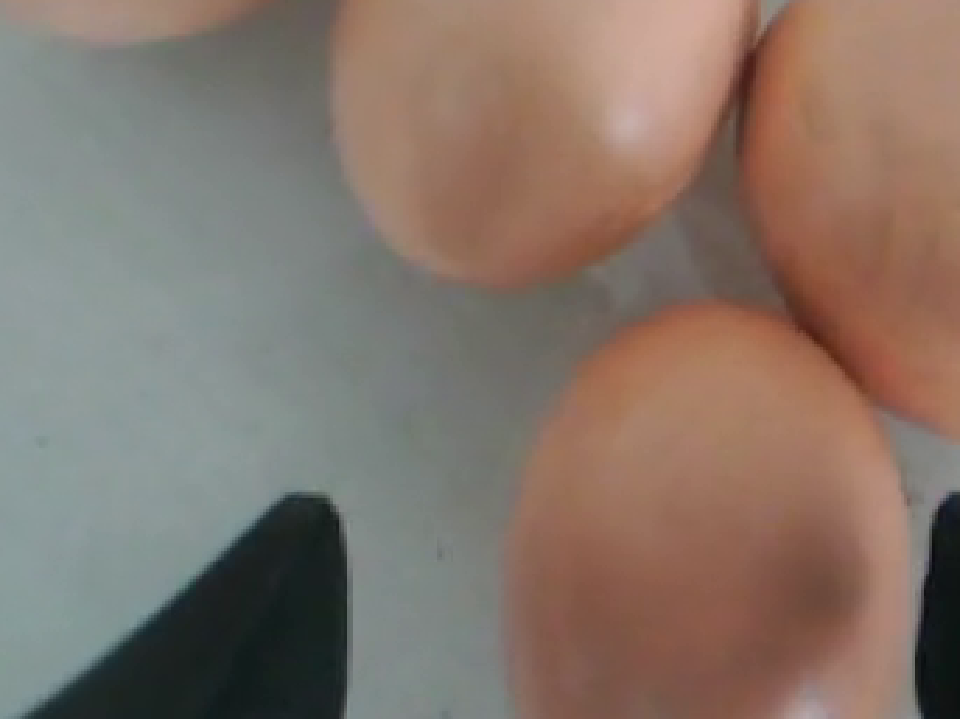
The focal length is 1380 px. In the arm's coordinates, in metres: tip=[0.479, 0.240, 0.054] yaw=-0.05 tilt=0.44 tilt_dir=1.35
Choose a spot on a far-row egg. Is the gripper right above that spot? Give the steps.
Far-row egg: pixel (709, 591)
Where the gripper would land: (648, 578)
Gap right in the picture: about 0.005 m
Gap up in the picture: about -0.002 m
Picture right, in the arm's axes = (cos(yaw), sin(yaw)) = (cos(-0.05), sin(-0.05)) = (0.999, -0.050)
Picture up, in the arm's axes = (-sin(yaw), cos(yaw)) = (0.050, 0.999)
Move = gap right * picture right + gap up * picture up = 0.005 * (0.999, -0.050) + (-0.002) * (0.050, 0.999) = (0.005, -0.002) m
Goal = tip + move = (0.479, 0.240) + (0.005, -0.002) = (0.484, 0.238) m
Length of the move = sqrt(0.005^2 + (-0.002)^2) = 0.005 m
Lined up (within 0.02 m)? 0.005 < 0.02, so yes
